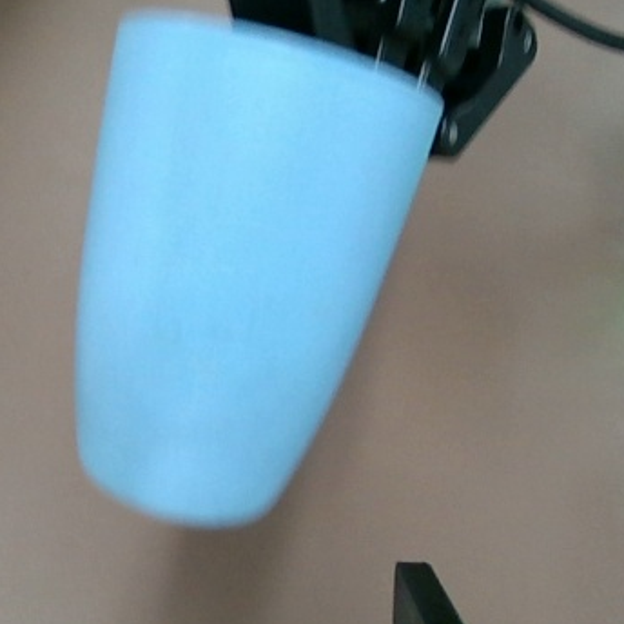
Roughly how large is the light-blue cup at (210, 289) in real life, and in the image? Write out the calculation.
Physical size ≈ 15.2 cm
Edge pixels: (140, 510), (292, 35)
Size in the image = √((292 − 140)² + (510 − 35)²) = 499 px
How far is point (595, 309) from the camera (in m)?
0.782
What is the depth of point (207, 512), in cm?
22.8
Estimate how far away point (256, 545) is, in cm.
56.1
